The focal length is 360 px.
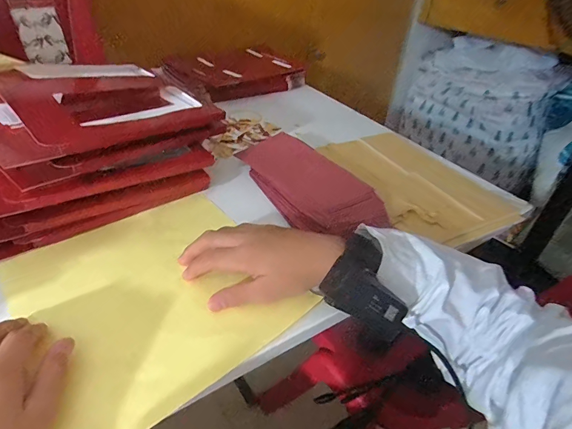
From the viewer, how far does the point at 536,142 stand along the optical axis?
1.180 meters

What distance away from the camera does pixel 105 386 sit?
254mm

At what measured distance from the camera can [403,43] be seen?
125.3cm

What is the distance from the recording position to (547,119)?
1.137m

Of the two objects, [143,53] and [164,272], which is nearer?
[164,272]

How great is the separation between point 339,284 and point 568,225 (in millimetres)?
1029

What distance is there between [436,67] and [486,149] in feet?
1.109

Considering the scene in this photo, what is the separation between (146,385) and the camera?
258 millimetres

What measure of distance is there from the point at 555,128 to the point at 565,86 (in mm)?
125

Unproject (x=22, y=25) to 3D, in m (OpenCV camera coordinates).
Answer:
(-0.394, -0.283, 0.533)

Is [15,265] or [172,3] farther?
[172,3]

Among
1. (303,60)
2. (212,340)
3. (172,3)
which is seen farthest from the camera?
(303,60)

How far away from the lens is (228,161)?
1.624 feet

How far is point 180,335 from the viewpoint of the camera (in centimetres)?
29.0

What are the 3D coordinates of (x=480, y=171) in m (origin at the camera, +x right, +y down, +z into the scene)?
(0.717, -0.159, 1.312)

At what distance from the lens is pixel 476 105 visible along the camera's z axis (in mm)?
1150

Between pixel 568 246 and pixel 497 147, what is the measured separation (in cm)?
38.7

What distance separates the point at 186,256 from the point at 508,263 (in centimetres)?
112.3

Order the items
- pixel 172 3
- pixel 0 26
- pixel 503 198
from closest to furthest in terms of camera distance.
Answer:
pixel 503 198 < pixel 0 26 < pixel 172 3

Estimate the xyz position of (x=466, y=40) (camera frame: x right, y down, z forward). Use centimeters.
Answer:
(61.9, -59.6, 122.4)

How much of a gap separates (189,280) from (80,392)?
0.384 feet

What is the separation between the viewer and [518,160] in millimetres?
1221

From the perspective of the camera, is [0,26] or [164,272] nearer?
[164,272]
